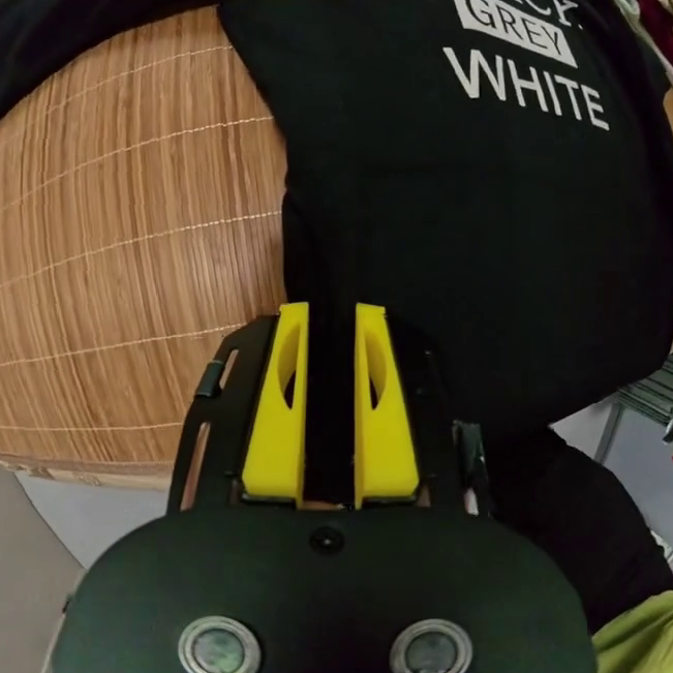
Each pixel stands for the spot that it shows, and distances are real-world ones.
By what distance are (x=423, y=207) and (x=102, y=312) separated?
246mm

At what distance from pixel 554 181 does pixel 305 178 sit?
0.712 feet

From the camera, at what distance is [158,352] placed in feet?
0.623

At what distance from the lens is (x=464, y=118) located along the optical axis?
0.548ft

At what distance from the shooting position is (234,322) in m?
0.194

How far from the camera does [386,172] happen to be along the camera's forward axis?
0.172 meters

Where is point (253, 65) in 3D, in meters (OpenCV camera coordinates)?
(-0.056, -0.184, 0.140)

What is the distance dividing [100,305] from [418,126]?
0.264 m

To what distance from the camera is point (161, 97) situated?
0.140m

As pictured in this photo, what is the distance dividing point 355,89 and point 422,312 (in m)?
0.164

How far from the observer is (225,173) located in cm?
16.5

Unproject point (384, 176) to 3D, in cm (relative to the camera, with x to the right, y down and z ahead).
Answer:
(3.2, -10.5, 17.3)

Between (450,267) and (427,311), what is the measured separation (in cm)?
3.7

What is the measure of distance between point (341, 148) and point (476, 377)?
0.206 meters

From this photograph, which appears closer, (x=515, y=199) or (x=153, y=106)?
(x=153, y=106)

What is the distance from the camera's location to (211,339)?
19.4 cm

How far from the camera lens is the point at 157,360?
19.1cm

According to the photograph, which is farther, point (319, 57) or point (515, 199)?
point (515, 199)

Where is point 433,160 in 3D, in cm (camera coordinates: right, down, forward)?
(6.9, -12.0, 17.4)

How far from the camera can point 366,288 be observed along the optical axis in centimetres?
19.8
